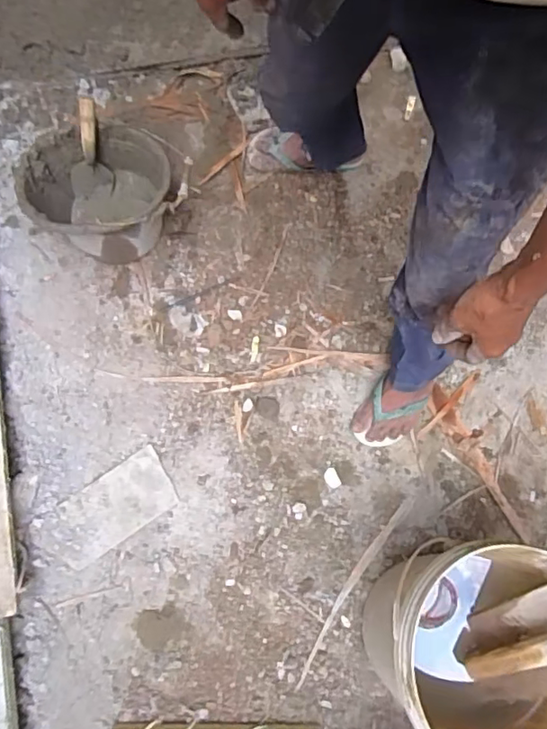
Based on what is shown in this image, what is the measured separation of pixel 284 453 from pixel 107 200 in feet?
2.35

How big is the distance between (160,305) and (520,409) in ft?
2.73

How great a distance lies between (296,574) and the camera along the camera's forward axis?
3.857 feet

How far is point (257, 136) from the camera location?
134.2 centimetres

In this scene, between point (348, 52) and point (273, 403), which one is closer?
point (348, 52)

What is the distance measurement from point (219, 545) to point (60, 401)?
0.49 meters

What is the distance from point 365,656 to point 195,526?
439 mm

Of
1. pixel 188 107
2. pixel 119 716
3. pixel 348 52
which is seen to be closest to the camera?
pixel 348 52

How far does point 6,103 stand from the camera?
4.576 feet

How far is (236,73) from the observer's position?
1.37 metres

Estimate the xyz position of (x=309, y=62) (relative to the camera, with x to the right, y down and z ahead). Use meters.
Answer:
(0.048, -0.396, 0.730)

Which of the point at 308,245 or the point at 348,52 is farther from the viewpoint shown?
the point at 308,245

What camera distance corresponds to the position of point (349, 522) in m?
1.17

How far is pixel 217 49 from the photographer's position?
54.05 inches

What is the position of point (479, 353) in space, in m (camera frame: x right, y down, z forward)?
(0.227, -0.012, 0.612)

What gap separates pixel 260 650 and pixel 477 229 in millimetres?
958

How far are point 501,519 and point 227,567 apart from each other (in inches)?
23.05

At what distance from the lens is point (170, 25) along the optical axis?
137.7 centimetres

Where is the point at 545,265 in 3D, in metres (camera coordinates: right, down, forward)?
(0.233, -0.084, 0.476)

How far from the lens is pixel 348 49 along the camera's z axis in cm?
68.1

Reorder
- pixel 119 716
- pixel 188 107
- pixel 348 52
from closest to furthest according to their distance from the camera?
pixel 348 52
pixel 119 716
pixel 188 107

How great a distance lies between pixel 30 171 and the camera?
1171 millimetres

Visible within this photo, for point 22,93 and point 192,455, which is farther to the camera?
point 22,93
